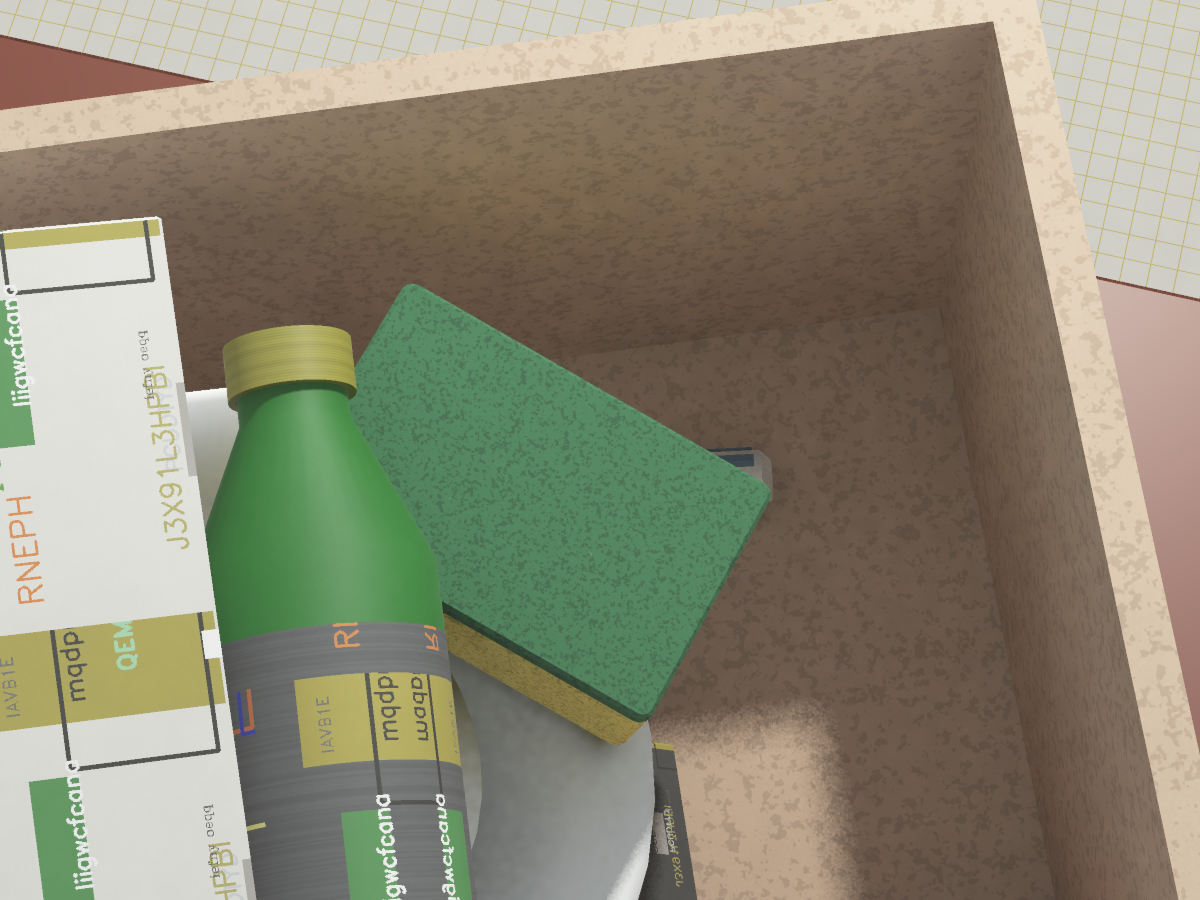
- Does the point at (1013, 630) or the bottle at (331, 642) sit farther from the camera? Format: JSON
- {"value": "point at (1013, 630)"}
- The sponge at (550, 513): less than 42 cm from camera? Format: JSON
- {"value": false}
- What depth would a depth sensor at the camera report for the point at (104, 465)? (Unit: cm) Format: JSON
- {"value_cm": 71.2}
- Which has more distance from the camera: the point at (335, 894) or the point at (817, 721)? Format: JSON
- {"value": "point at (817, 721)"}
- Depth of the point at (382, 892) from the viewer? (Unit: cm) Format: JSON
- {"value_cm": 73.4}
